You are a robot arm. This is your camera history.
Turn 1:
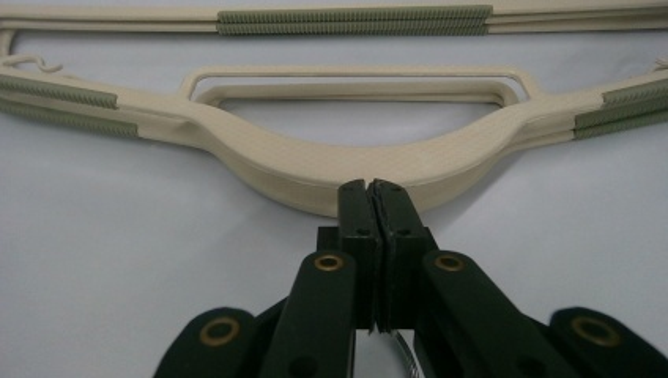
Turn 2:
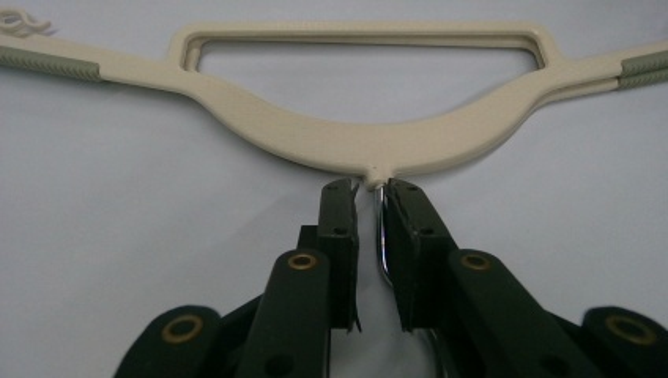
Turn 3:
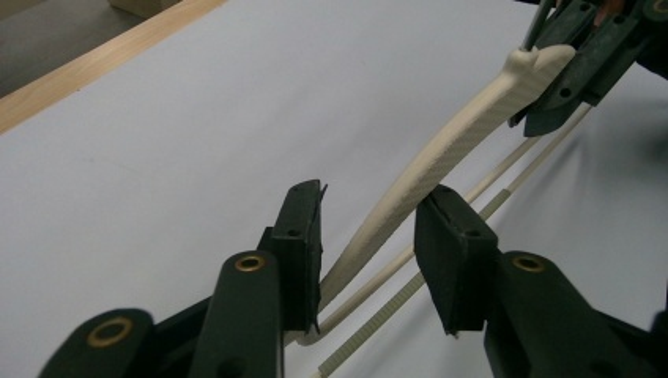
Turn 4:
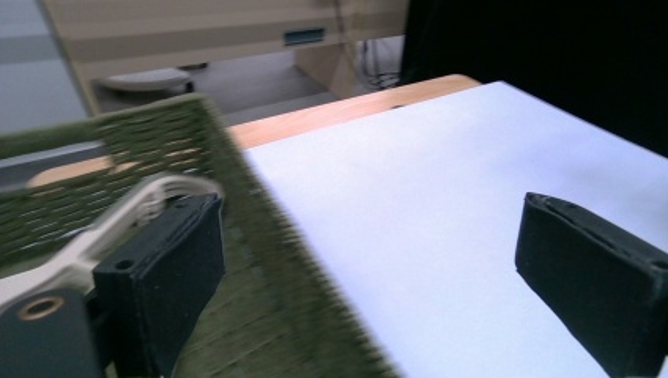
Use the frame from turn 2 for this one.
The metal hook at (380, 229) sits 9 cm from the camera.
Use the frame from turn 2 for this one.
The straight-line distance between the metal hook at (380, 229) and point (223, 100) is 8 cm.
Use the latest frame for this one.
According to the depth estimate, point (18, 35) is 100 cm from the camera.
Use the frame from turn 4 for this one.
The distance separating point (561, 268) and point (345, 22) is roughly 175 cm.
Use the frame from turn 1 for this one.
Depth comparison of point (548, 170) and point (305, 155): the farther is point (548, 170).
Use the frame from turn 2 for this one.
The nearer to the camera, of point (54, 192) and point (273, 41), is point (54, 192).
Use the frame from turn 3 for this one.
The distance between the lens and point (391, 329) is 20 cm.
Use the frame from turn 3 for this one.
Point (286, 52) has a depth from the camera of 37 cm.
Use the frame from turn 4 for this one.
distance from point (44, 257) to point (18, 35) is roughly 109 cm
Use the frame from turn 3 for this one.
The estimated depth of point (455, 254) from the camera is 8 cm.
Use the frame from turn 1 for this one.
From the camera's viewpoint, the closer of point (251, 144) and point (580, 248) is point (251, 144).
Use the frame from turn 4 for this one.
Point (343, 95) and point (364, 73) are 21 cm apart.
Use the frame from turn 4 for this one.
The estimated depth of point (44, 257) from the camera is 30 cm.
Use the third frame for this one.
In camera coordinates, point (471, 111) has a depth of 10 cm.
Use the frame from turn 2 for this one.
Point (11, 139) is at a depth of 12 cm.
